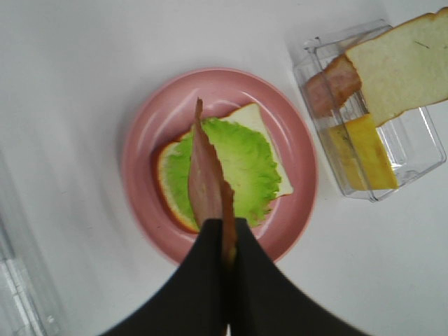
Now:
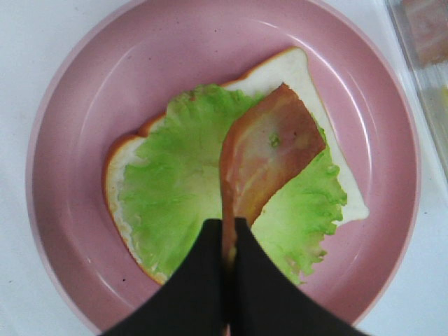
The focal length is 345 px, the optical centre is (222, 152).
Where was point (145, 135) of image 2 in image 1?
[179, 141]
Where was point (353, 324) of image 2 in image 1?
[287, 250]
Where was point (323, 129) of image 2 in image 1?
[268, 144]
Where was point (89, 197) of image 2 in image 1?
[145, 174]
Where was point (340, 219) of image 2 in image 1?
[278, 191]
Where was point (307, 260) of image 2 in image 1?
[262, 213]
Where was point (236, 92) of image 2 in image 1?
[225, 122]
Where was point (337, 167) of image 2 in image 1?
[276, 163]
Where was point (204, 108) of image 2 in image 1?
[209, 129]
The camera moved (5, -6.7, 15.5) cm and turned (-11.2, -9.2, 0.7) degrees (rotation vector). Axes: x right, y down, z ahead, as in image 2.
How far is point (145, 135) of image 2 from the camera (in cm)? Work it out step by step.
In image 1: (179, 141)
Lens distortion: small
With the camera's turn undone = (179, 141) rotated by (11.2, 9.2, -0.7) degrees = (234, 73)
Parallax in x = 234 − 145 = 89 px
Pixels from centre = 234 − 222 = 12 px
Depth = (focal length × move right − pixels from centre × move ahead) ÷ parallax = (345 × 5 − 12 × 15.5) ÷ 89 = (1725 − 186) ÷ 89 = 1539 ÷ 89 = 17.3 cm
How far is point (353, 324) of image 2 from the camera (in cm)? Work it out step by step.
In image 1: (287, 250)
Lens distortion: small
With the camera's turn undone = (287, 250) rotated by (11.2, 9.2, -0.7) degrees = (344, 182)
Parallax in y = 182 − 324 = -142 px
Pixels from centre = 182 − 152 = 30 px
Depth = (focal length × move down − pixels from centre × move ahead) ÷ parallax = (345 × (-6.7) − 30 × 15.5) ÷ (-142) = (-2311.5 − 465) ÷ (-142) = -2776.5 ÷ (-142) = 19.6 cm
